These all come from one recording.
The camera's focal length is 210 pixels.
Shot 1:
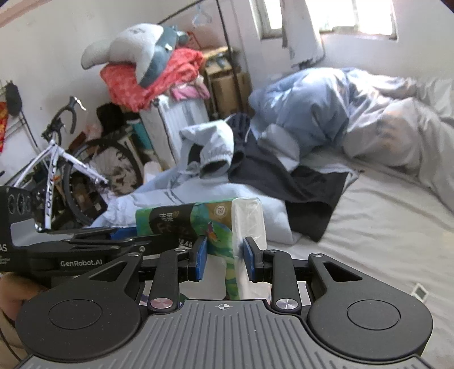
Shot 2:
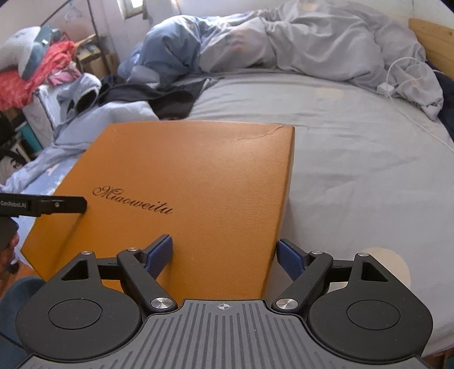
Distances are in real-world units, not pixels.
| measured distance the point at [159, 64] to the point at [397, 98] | 937 mm. |
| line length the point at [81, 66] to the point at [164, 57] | 899 mm. |
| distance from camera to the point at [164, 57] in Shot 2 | 735 mm. |
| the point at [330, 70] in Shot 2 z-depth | 627 mm. |
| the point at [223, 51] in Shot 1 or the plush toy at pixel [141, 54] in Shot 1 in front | The plush toy at pixel [141, 54] in Shot 1. |
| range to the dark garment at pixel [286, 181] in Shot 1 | 608 mm. |
